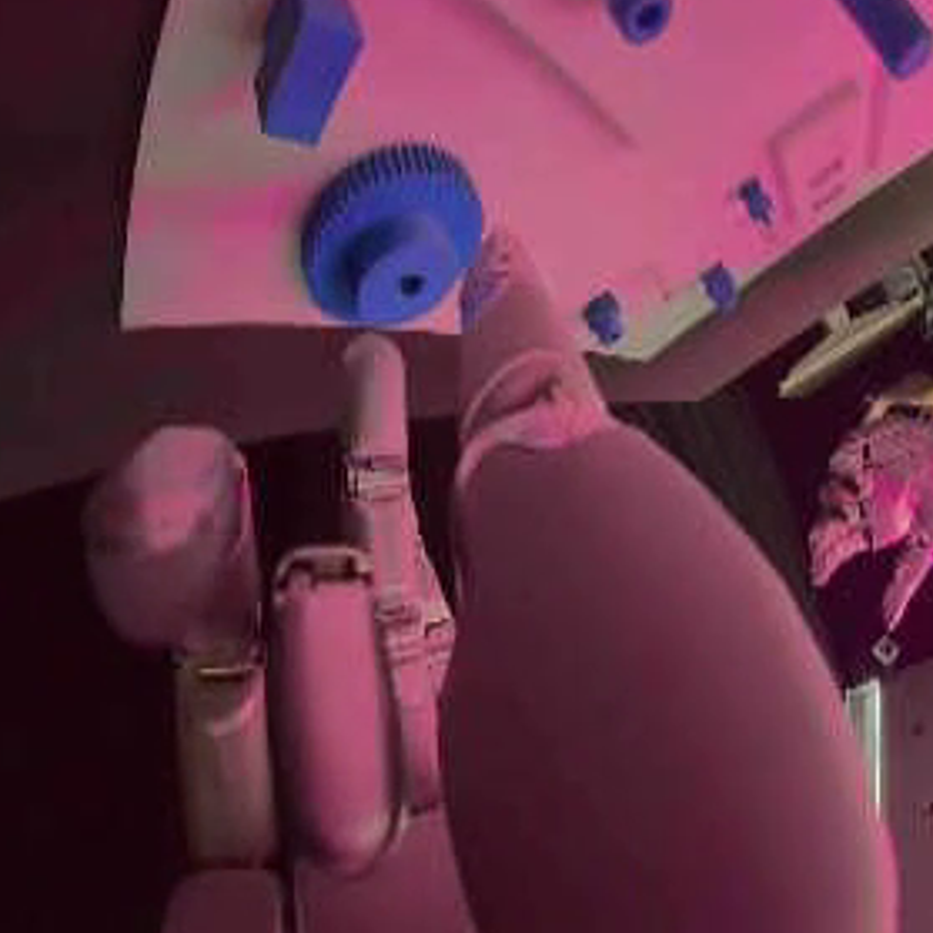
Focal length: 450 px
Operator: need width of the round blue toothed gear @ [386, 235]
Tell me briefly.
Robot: Probably around 58 millimetres.
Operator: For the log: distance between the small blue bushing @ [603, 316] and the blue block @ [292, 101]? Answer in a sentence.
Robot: They're about 209 millimetres apart.
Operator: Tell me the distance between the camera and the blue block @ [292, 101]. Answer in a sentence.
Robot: The camera is 63 millimetres from the blue block @ [292, 101].
